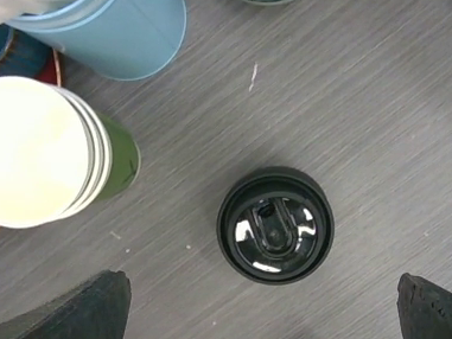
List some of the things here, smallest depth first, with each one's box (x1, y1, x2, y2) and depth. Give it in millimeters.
1. black plastic lid: [217, 167, 335, 284], 341 mm
2. green paper cup: [56, 88, 141, 206], 353 mm

